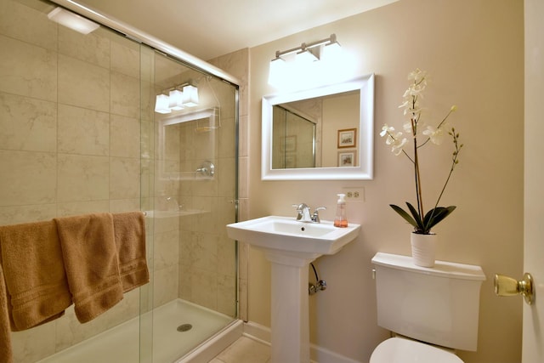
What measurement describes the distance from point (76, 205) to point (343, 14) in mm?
2055

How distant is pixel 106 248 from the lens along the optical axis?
1.11 meters

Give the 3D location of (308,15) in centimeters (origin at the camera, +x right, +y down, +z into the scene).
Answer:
(22, -103, 154)

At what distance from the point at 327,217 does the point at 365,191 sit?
283mm

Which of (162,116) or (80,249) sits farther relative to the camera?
(162,116)

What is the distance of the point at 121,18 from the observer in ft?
5.37

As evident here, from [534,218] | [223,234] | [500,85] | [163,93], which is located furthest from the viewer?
[223,234]

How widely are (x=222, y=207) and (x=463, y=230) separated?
1.50 meters

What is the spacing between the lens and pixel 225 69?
2031 millimetres

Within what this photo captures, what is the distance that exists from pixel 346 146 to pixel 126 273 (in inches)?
54.5

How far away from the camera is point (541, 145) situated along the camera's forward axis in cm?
42

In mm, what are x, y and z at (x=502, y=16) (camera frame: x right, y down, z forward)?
(1081, -773, 1162)

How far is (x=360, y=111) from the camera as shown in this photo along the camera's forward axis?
4.81 ft

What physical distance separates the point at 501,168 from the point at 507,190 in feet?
0.34

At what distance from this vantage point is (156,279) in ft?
5.81

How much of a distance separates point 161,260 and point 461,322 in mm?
1811

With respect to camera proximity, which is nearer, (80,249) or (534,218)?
(534,218)

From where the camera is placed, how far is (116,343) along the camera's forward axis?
5.46ft

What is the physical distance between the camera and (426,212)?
51.8 inches

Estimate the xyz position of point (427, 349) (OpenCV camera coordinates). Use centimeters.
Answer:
(65, 70, 103)

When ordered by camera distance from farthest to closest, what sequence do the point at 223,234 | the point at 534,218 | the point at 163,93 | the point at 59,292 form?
the point at 223,234, the point at 163,93, the point at 59,292, the point at 534,218

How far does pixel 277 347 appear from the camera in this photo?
1350 mm

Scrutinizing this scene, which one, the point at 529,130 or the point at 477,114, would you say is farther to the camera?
the point at 477,114
